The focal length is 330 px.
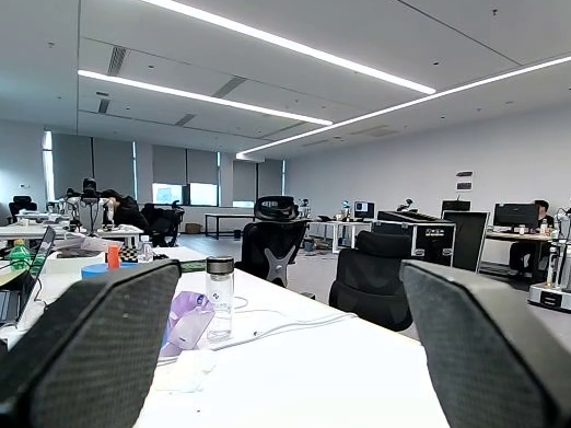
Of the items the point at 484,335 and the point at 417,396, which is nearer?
the point at 484,335

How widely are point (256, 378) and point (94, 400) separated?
560 millimetres

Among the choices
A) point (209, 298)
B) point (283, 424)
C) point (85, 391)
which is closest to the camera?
point (85, 391)

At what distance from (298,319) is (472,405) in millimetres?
827

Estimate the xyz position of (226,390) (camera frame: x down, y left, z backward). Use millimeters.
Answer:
(289, 96, -518)

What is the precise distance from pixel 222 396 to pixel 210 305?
0.221 meters

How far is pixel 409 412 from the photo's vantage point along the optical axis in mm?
473

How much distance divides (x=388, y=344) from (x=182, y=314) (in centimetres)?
45.6

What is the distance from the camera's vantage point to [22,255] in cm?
116.7

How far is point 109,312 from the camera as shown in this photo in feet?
0.211

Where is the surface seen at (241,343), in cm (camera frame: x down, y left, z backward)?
(28.3, 9.7, -70.0)

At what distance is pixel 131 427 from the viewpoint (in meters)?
0.069

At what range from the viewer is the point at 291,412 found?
0.464 metres

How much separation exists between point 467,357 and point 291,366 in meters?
0.603

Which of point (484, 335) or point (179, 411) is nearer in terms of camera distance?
point (484, 335)

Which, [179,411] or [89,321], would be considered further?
[179,411]

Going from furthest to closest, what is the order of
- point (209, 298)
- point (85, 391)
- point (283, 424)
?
point (209, 298), point (283, 424), point (85, 391)

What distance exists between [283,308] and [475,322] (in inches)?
36.37

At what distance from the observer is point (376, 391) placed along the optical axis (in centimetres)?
52.4

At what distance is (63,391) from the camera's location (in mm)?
51

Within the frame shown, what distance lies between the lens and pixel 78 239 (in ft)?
4.827

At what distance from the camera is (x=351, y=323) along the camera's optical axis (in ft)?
2.765

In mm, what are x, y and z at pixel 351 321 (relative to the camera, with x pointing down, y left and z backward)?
(288, -177, -862)
